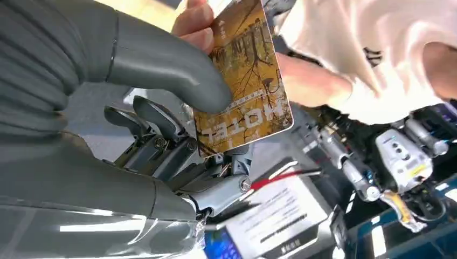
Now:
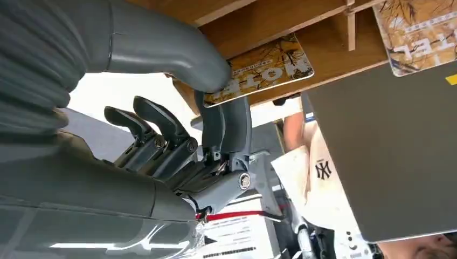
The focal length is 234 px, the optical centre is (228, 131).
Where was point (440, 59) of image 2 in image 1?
out of view
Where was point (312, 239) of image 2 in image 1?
[359, 168]
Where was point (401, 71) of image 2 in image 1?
out of view
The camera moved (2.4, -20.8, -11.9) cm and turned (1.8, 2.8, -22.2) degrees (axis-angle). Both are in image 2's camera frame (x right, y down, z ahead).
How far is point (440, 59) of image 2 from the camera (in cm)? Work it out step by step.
In image 1: out of view, so can't triangulate
Depth ≈ 12.4 cm
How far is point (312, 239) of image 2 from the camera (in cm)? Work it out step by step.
In image 1: (359, 168)
Lens distortion: small
With the camera's turn undone = (359, 168) rotated by (-1.8, -2.8, 22.2) degrees = (321, 218)
Shift in y = 218 - 239 = -21 px
Pixels from centre = 218 - 131 = 87 px
Depth = (focal length · move down - pixels from centre · move ahead) / shift = (234 · (-20.8) - 87 · (-11.9)) / (-21) = (-4867.2 - (-1035.3)) / (-21) = -3831.9 / (-21) = 182.5 cm
